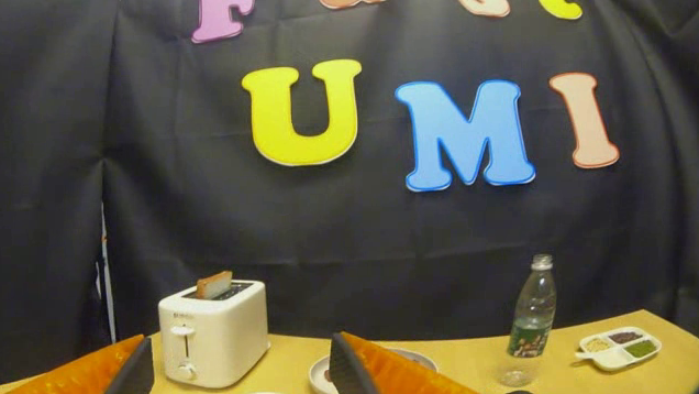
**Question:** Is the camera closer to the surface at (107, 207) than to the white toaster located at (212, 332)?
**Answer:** No.

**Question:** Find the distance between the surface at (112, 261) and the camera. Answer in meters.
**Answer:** 0.804 m.

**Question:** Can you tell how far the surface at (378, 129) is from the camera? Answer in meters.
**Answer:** 0.843 m.

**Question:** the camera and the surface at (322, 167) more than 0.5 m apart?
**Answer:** Yes.

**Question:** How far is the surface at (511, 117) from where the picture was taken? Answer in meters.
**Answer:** 0.842 m.

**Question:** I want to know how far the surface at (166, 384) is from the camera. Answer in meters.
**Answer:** 0.409 m.

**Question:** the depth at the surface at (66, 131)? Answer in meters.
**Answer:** 0.703 m.

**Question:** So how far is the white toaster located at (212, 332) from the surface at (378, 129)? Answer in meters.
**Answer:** 0.628 m.

